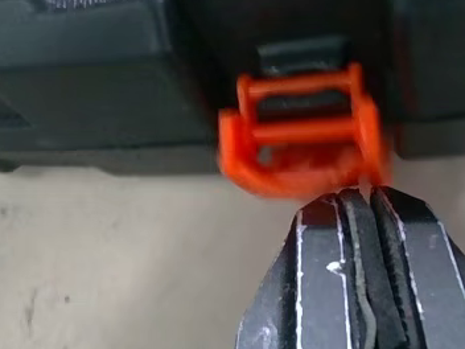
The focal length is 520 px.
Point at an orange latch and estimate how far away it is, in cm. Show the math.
Pixel: (297, 131)
Edge pixels: (219, 143), (381, 125)
Size in pixels = √((381 − 219)² + (143 − 125)²) = 163 px
Real size ≈ 2.7 cm
Depth = focal length × real size / size in pixels = 520 × 2.7 / 163 = 8.6 cm
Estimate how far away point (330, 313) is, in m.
0.062
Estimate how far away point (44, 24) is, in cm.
8.0
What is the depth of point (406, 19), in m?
0.072
